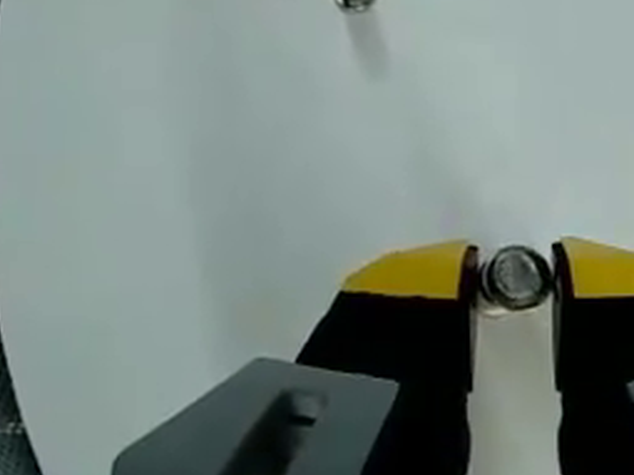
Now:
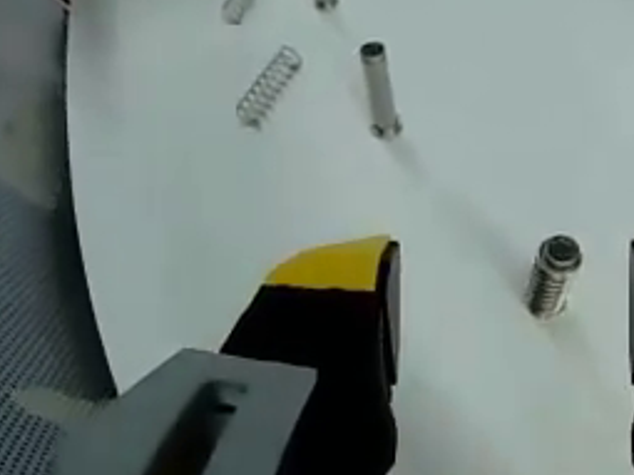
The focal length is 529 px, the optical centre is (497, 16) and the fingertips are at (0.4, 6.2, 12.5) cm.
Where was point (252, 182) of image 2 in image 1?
[175, 38]
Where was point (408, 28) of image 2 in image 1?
out of view
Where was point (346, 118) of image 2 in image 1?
out of view
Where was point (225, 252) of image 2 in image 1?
[123, 123]
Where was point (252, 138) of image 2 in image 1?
out of view
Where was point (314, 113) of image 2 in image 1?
out of view
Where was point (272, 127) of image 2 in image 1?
out of view
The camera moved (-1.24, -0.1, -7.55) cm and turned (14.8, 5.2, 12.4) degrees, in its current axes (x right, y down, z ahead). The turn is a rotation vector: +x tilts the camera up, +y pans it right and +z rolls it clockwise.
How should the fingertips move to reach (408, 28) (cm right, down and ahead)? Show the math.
In image 1: out of view, so can't triangulate
Estimated depth ≈ 33.5 cm
Right of the camera = (x − centre x) × depth / focal length = (408 − 497) × 33.5 / 529 = -5.6 cm
Down from the camera = (y − centre y) × depth / focal length = (28 − 16) × 33.5 / 529 = 0.8 cm
From the fingertips = (right, down, depth) − fingertips = (-5.6, 0.8, 33.5) − (0.4, 6.2, 12.5) = (-6.0, -5.4, 21.0) cm
Would the fingertips close on that exact spot? no
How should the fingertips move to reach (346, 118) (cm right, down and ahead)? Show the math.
In image 1: out of view, so can't triangulate
Estimated depth ≈ 27.5 cm
Right of the camera ≈ -8.2 cm
Down from the camera ≈ 5.5 cm
From the fingertips = (right, down, depth) − fingertips = (-8.2, 5.5, 27.5) − (0.4, 6.2, 12.5) = (-8.6, -0.7, 15.0) cm
Would the fingertips close on that exact spot? no
